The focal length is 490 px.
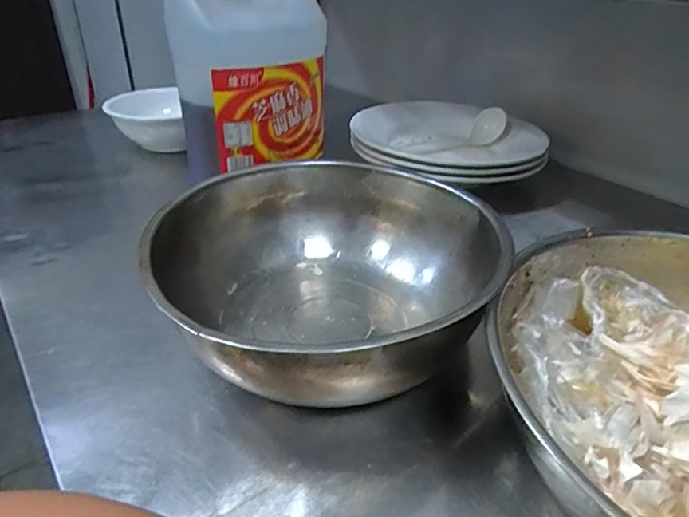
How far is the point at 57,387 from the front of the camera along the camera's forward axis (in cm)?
38.7

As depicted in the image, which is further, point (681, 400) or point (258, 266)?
point (258, 266)

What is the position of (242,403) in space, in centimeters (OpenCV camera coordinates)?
(-7.8, 11.1, 37.4)

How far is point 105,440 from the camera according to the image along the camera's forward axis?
347 millimetres

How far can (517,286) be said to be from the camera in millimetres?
393

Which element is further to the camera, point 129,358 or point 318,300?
point 318,300

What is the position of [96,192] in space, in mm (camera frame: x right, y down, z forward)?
(-370, -98, 728)

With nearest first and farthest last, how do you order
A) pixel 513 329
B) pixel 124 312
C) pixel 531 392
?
pixel 531 392
pixel 513 329
pixel 124 312

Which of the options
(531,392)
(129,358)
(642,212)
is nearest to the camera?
(531,392)

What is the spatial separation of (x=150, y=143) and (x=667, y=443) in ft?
2.69

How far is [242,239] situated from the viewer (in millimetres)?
481

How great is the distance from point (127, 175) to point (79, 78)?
176.1 cm

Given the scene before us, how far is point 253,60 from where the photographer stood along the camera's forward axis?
631mm

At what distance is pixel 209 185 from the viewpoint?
0.46 meters

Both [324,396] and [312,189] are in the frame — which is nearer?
[324,396]

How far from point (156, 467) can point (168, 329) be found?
0.15m

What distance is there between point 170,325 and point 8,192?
0.44 m

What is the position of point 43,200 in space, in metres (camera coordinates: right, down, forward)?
(-0.422, -0.081, 0.686)

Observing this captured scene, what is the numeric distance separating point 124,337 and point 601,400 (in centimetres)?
39.6

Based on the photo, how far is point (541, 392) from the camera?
0.32m

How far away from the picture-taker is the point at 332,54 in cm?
121.2

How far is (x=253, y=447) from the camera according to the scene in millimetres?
346

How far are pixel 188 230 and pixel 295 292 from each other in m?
0.12
